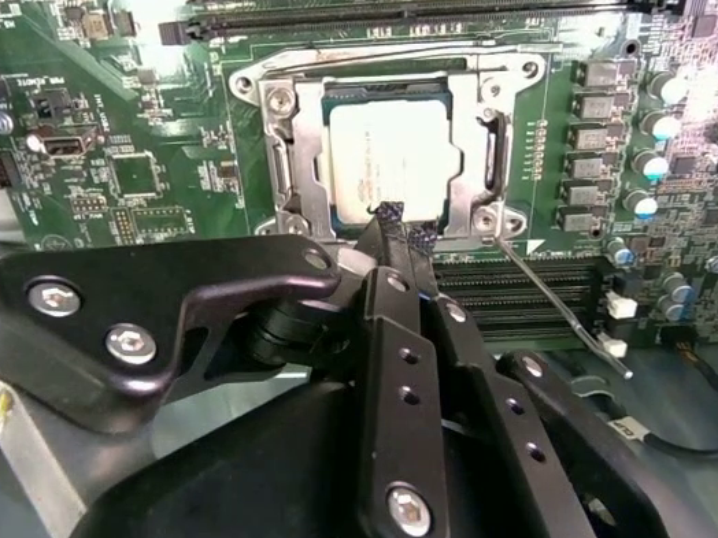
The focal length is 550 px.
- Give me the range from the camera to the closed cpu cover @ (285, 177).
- Maybe 0.191 m.
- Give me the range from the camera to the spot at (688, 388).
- Maybe 0.216 m.
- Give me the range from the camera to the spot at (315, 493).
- Maybe 0.067 m.
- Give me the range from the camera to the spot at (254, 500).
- Maybe 0.063 m.
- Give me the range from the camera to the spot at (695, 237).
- Maybe 0.208 m.
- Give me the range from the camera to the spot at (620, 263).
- Maybe 0.210 m.
